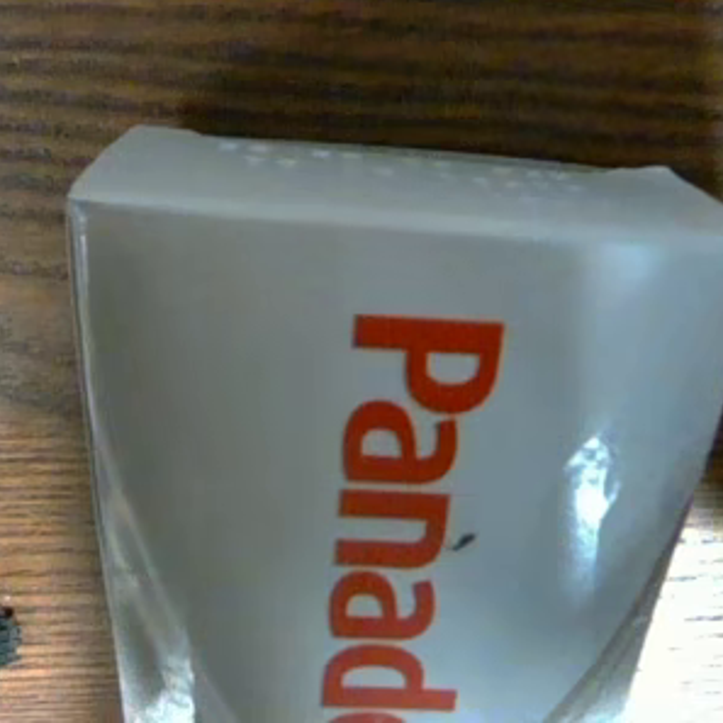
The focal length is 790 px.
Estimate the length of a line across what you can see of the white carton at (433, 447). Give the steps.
Physical size ≈ 5.0 cm
Edges: (91, 419), (702, 469)
Apparent size = sqrt((702 - 91)^2 + (469 - 419)^2) = 613 px
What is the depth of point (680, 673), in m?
0.11
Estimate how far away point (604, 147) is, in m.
0.08
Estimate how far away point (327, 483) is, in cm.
6.2
